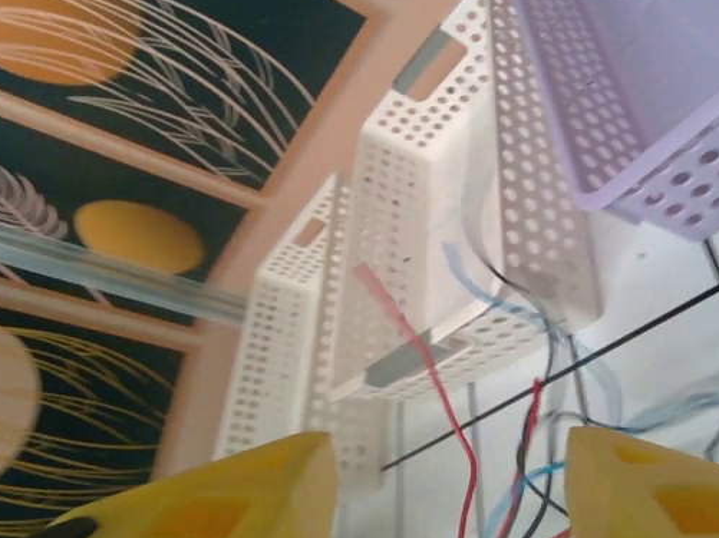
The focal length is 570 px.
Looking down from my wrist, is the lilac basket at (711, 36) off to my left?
no
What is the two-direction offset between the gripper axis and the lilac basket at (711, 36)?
15.5 cm right / 3.8 cm up
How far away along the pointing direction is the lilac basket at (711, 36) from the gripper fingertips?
27.9 cm
